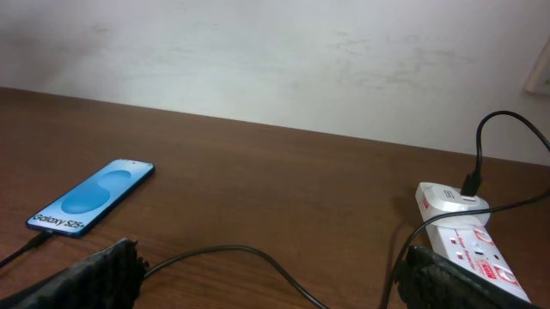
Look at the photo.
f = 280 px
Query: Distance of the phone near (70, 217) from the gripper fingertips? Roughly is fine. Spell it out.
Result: thirty-four centimetres
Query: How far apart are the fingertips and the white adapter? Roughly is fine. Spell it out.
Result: thirty-one centimetres
